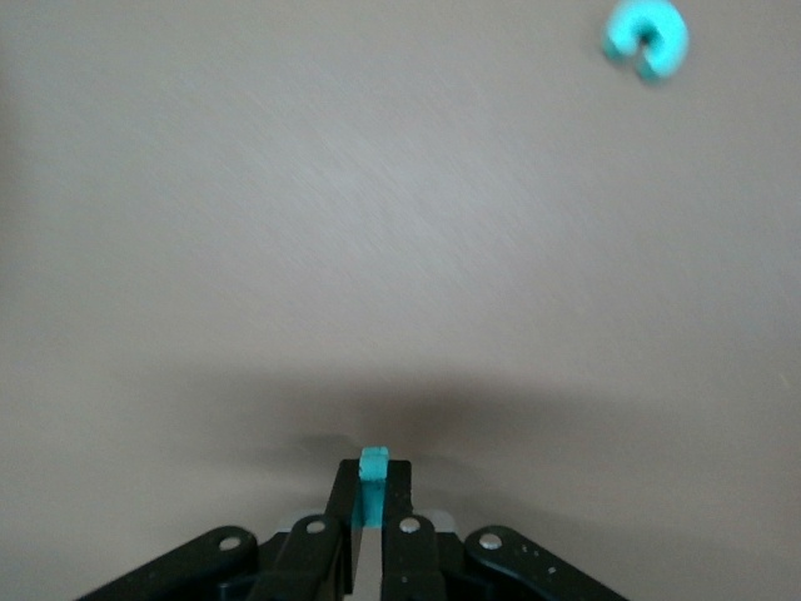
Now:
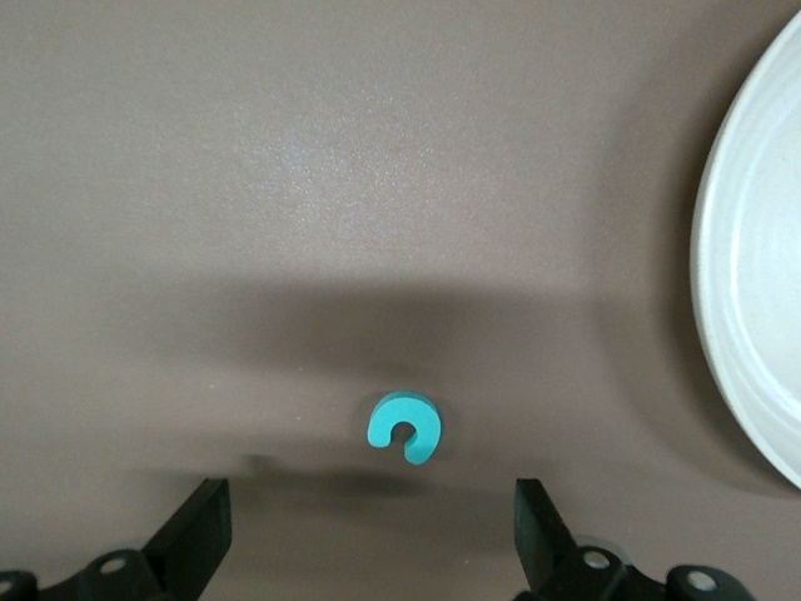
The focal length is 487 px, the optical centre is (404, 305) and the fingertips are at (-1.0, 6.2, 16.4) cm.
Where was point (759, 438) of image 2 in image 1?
out of view
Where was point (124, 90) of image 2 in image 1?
out of view
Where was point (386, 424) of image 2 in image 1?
[630, 23]
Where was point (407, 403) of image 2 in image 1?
[649, 4]
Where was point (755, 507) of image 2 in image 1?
out of view
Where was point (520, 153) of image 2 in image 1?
out of view
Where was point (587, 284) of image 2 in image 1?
out of view
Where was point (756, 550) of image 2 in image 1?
out of view
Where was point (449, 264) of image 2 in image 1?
out of view
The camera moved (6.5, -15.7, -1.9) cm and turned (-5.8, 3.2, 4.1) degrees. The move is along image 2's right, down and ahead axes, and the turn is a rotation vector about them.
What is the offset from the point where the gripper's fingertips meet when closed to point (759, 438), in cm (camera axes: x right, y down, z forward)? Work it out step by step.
Match in image 1: out of view, so can't triangulate
Depth ~ 16.6 cm
Right of the camera ~ 12.3 cm
Down from the camera ~ 4.6 cm
From the fingertips = (right, down, depth) - fingertips = (12.3, 4.6, 16.6) - (-1.0, 6.2, 16.4) = (13.3, -1.6, 0.2) cm
Between the fingers? no
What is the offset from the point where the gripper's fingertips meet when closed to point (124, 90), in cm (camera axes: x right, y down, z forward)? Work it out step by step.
Match in image 1: out of view, so can't triangulate
Depth ~ 15.6 cm
Right of the camera ~ -9.1 cm
Down from the camera ~ -7.0 cm
From the fingertips = (right, down, depth) - fingertips = (-9.1, -7.0, 15.6) - (-1.0, 6.2, 16.4) = (-8.1, -13.2, -0.8) cm
Between the fingers? no
